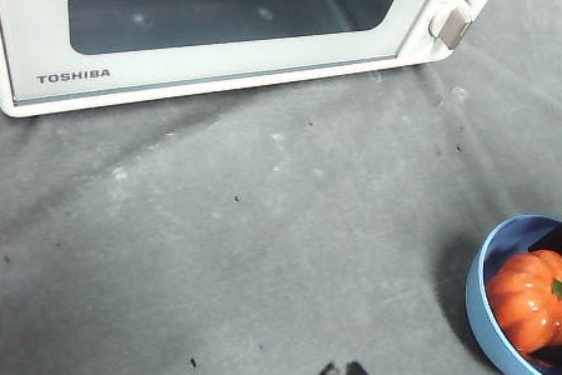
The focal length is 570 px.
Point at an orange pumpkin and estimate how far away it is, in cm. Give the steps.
Position in the image: (543, 299)
Edge pixels: (533, 252), (554, 344)
Size in the image = √((554 − 533)² + (344 − 252)²) = 94 px
Real size ≈ 6.6 cm
Depth = focal length × real size ÷ size in the image = 570 × 6.6 ÷ 94 = 40.0 cm
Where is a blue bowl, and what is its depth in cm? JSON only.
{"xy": [516, 234], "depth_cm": 43.3}
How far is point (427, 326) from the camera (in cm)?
41.6
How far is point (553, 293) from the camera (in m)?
0.391
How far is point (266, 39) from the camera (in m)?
0.393
